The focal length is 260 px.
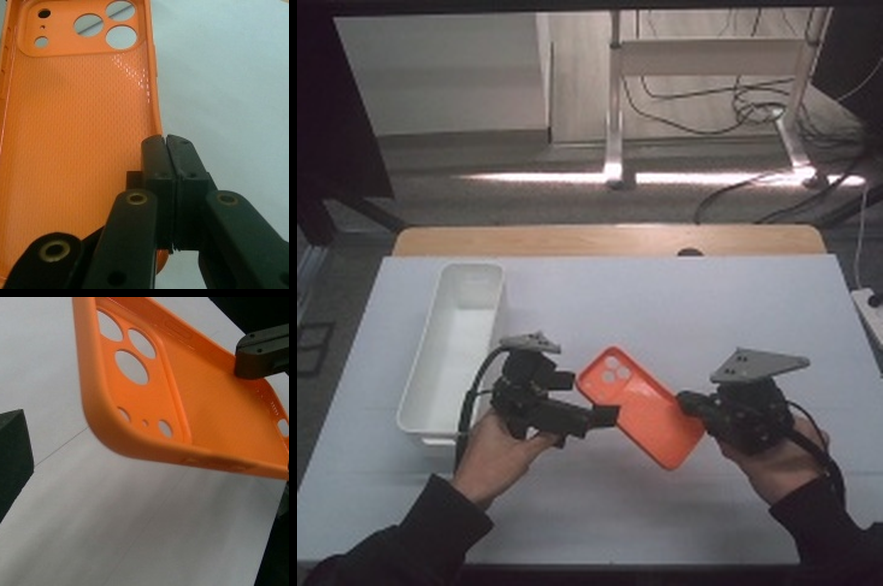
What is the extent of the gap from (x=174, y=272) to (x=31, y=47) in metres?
0.172

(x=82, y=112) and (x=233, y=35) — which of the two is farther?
(x=233, y=35)

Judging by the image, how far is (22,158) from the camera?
0.369ft

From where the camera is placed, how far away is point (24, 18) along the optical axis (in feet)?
0.471

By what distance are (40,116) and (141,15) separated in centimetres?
7.9

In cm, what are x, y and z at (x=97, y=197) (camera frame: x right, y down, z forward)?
(-1.9, 2.1, 10.6)

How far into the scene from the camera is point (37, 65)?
5.27 inches

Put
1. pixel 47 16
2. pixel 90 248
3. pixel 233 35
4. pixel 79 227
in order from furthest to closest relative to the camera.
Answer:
pixel 233 35, pixel 47 16, pixel 79 227, pixel 90 248

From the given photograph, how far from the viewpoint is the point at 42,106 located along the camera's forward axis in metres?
0.126

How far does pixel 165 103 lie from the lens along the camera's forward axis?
27.2 centimetres

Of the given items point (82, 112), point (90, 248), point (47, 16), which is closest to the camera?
point (90, 248)

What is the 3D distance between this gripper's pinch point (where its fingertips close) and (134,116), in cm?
2.5

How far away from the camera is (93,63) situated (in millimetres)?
135

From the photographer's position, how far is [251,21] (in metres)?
0.343

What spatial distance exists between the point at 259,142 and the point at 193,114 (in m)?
0.067

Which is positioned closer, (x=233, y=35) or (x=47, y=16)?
(x=47, y=16)

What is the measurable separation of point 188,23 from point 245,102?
147 millimetres

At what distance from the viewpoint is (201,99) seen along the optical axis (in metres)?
0.273

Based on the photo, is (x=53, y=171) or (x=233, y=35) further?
(x=233, y=35)

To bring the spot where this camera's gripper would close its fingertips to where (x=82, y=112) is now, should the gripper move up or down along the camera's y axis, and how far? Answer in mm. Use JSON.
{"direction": "up", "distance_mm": 22}

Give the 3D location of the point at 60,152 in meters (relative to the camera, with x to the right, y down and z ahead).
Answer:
(-0.037, 0.003, 0.115)

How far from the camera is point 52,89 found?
0.425 ft

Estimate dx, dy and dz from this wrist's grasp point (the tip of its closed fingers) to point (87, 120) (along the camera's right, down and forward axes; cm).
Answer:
(-3.4, -1.7, 1.0)

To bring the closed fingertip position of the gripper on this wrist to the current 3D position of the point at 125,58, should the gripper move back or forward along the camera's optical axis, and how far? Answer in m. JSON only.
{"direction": "forward", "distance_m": 0.022}

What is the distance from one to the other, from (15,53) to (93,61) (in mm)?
41

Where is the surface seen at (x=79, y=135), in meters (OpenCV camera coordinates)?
(-0.029, -0.004, 0.119)
